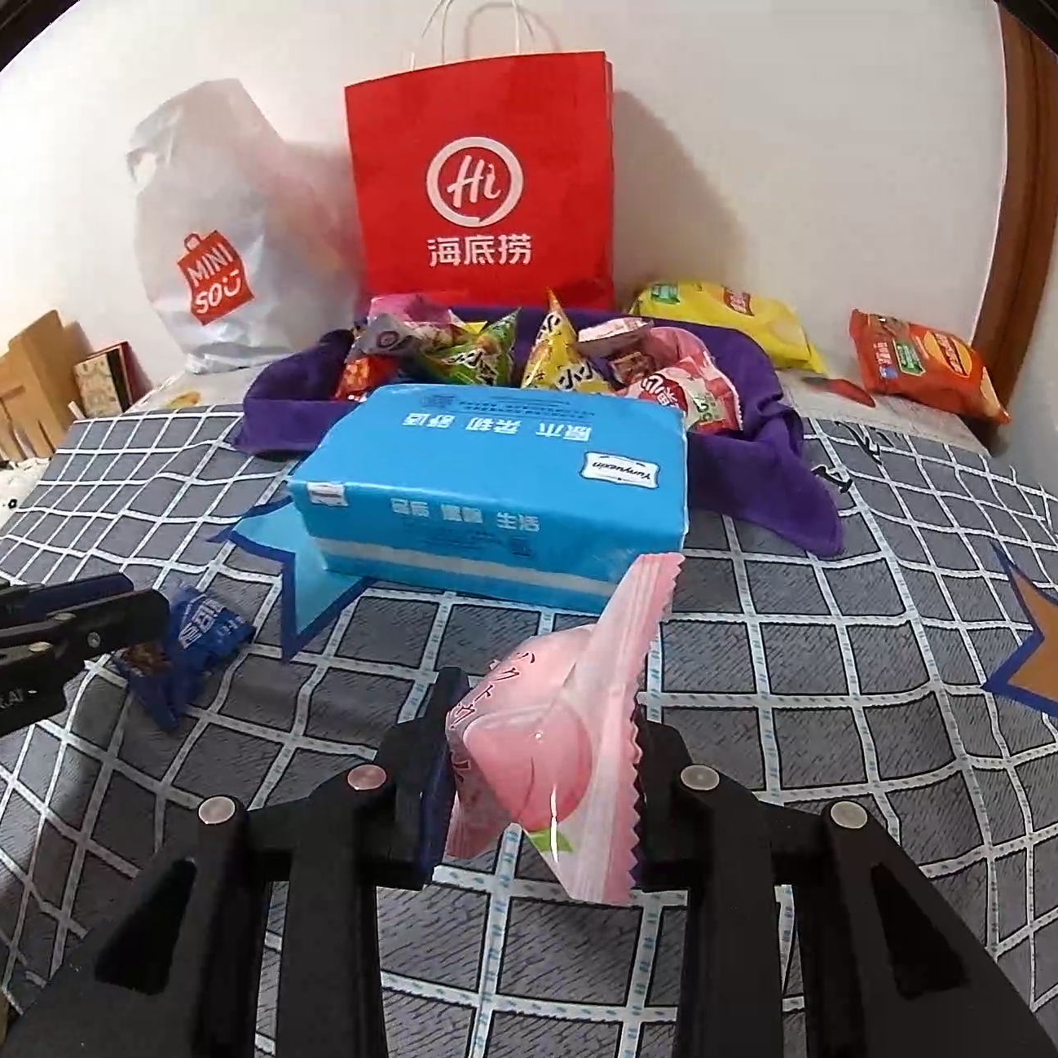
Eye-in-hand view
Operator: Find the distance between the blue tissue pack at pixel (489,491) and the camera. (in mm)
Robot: 171 millimeters.
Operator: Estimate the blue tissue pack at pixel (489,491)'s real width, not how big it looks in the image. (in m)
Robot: 0.090 meters.
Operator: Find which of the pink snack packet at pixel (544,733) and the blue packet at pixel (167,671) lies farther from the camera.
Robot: The blue packet.
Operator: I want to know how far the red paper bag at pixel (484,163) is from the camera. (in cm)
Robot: 31.7 centimeters.
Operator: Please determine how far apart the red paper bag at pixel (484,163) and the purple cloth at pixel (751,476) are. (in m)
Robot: 0.329 meters.
